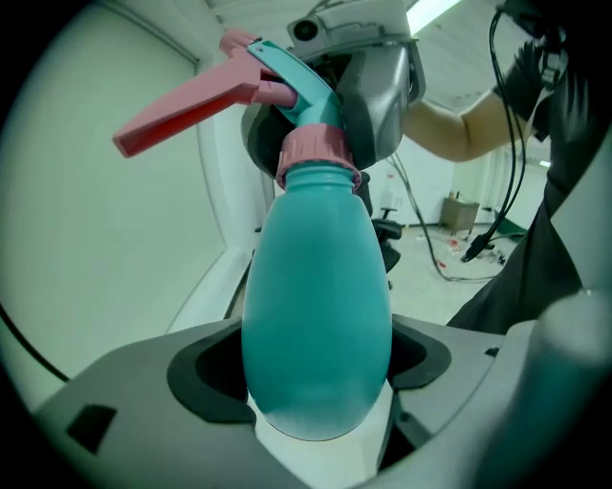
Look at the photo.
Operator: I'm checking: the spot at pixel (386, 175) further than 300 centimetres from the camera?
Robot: No.
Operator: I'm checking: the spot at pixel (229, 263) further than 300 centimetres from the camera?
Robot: No.
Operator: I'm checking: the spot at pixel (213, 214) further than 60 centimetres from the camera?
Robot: Yes.
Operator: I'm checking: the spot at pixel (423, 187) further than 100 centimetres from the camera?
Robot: Yes.
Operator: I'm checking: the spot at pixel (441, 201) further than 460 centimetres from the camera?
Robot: No.
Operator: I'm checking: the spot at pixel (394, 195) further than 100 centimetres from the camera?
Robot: Yes.
